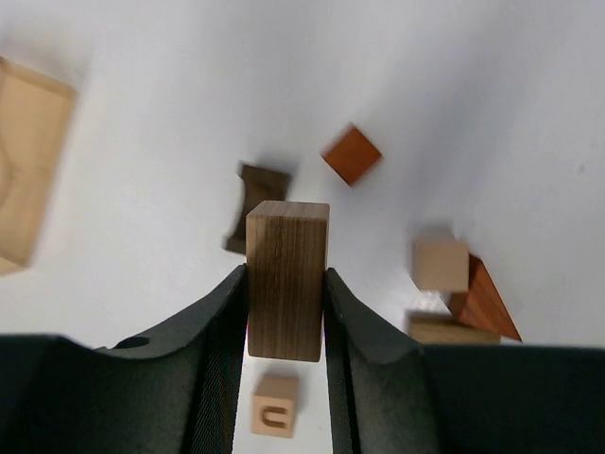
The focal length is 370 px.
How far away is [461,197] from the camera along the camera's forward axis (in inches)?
9.98

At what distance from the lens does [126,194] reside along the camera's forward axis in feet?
0.954

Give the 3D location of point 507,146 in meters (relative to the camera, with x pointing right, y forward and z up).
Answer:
(0.138, 0.246, 0.056)

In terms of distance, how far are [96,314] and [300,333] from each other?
0.235 m

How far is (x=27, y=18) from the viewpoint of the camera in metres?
0.289

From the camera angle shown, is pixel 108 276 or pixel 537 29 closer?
pixel 537 29

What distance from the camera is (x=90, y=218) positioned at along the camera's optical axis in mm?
298

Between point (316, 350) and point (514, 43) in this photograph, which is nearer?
point (316, 350)

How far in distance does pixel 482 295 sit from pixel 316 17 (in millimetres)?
219

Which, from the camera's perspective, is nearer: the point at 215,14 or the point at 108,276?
the point at 215,14

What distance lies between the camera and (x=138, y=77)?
0.280 m

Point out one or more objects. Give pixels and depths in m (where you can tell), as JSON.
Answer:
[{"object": "tan cube", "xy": [439, 265], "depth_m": 0.235}, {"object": "reddish wedge", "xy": [486, 304], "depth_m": 0.234}, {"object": "dark arch-shaped block", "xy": [257, 200]}, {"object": "reddish cube", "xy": [351, 155], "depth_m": 0.249}, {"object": "dark brown wooden cuboid", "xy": [288, 285], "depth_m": 0.140}, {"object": "tan block", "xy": [445, 329], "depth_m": 0.247}]

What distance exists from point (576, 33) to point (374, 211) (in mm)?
169

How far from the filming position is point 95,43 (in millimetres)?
283

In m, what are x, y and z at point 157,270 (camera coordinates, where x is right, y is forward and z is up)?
(-0.114, 0.293, -0.032)

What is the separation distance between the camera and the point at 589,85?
235 mm

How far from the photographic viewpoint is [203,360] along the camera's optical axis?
80mm

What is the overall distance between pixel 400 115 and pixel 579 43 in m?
0.118
